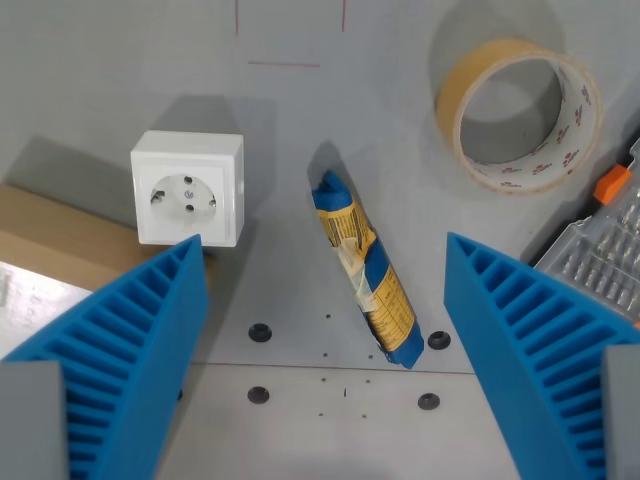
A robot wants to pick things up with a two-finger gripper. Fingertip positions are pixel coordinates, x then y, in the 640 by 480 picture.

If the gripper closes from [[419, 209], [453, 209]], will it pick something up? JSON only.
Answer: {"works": false, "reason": "misses"}

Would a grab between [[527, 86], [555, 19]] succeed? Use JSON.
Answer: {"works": true}

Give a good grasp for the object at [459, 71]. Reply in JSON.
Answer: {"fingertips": [[538, 80], [573, 40]]}

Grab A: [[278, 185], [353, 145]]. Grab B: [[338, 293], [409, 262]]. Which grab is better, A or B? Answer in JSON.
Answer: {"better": "B", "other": "slips"}

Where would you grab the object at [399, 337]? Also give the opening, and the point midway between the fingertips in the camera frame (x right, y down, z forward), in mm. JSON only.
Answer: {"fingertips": [[335, 281], [402, 253]], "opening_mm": 52, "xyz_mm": [33, 15, 434]}

